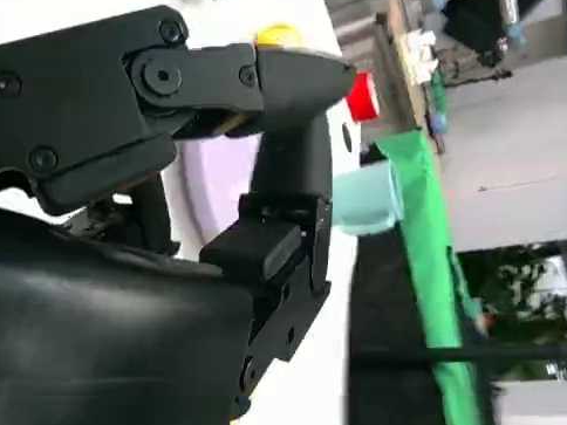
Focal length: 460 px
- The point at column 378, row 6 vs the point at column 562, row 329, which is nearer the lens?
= point at column 378, row 6
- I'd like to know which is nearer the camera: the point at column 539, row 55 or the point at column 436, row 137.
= point at column 436, row 137
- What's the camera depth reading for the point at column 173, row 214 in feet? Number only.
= 1.0
